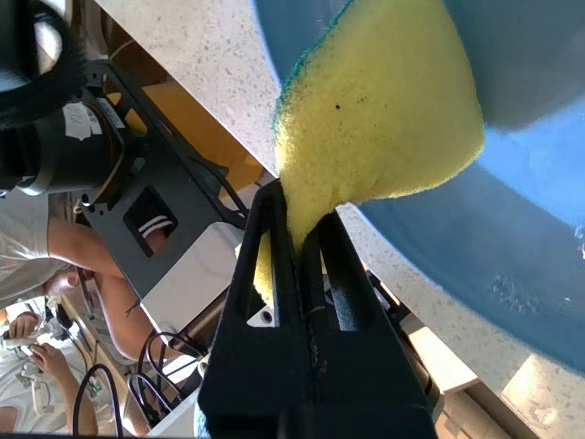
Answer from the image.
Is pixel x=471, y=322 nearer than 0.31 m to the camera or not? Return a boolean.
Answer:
true
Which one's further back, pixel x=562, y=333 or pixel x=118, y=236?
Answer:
pixel x=118, y=236
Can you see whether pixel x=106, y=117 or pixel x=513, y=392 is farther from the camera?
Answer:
pixel x=106, y=117
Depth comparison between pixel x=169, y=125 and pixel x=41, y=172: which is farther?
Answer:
pixel x=169, y=125
